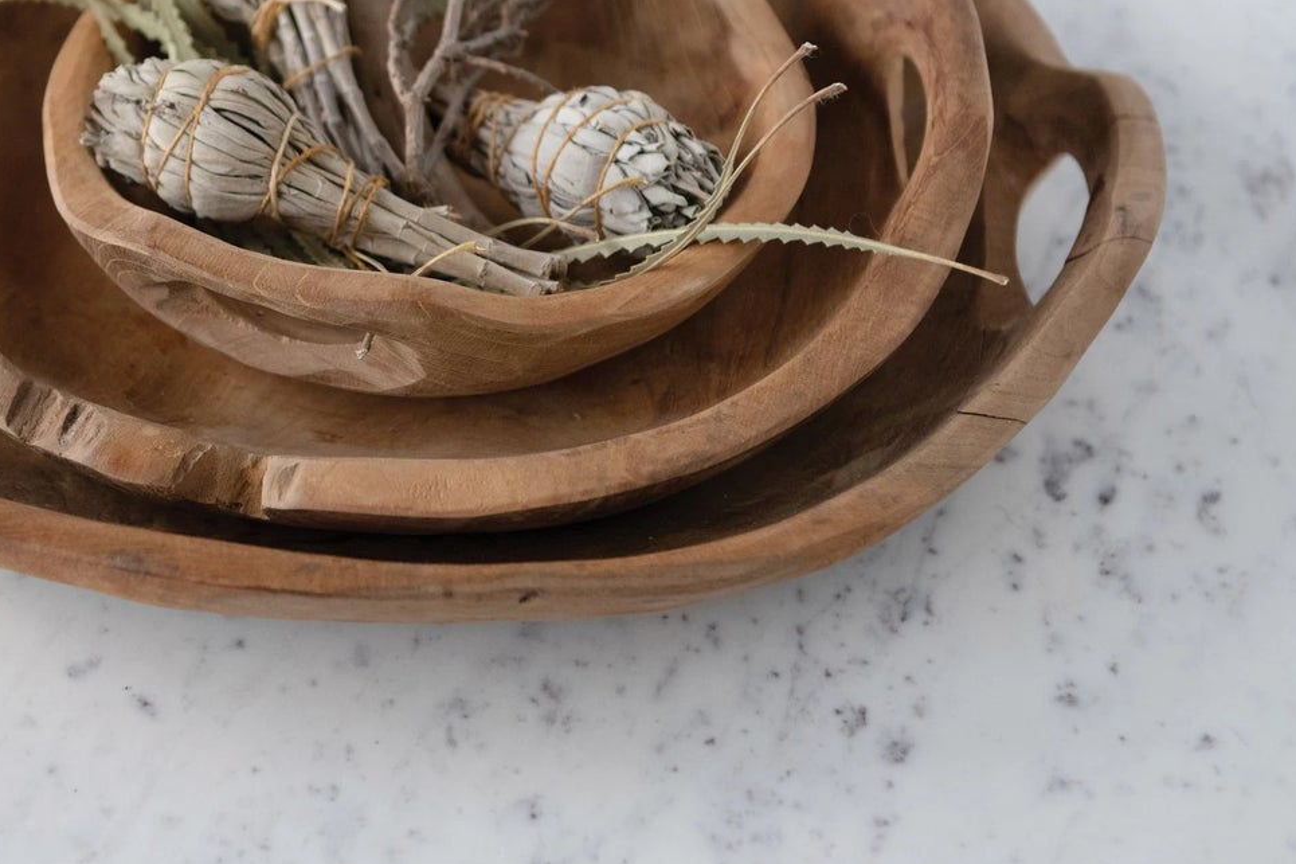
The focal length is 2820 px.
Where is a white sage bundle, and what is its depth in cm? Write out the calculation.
Position in the image: (280, 171)
Endpoints: (93, 93), (551, 288)
Span in pixels = √((551 - 93)² + (288 - 93)²) = 498 px
Actual span ≈ 14.1 cm
Distance = focal length × actual span / span in pixels = 2820 × 14.1 / 498 = 79.8 cm
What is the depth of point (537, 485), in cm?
73.1
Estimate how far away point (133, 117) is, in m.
0.80
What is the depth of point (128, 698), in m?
0.81
